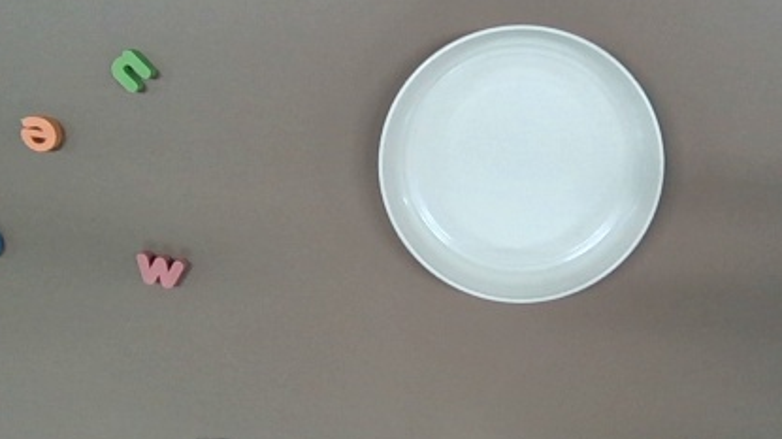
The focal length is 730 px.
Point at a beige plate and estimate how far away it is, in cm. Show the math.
Position in the image: (522, 162)
Edge pixels: (377, 163), (664, 163)
Apparent size = 664 - 377 = 287 px
Actual size ≈ 19.9 cm
Distance = focal length × actual size / apparent size = 730 × 19.9 / 287 = 50.6 cm
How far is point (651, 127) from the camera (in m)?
0.501
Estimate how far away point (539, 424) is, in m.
0.589
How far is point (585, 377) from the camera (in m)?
0.577
